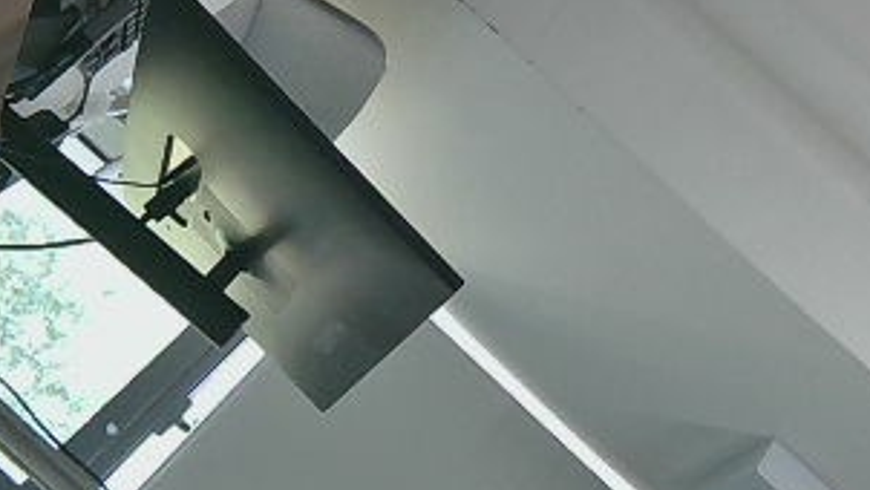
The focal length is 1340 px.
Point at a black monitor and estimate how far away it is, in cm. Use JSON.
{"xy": [252, 223], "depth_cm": 115.0}
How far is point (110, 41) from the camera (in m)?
1.397
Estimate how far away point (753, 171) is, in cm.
243.3
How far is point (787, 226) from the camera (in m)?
2.410
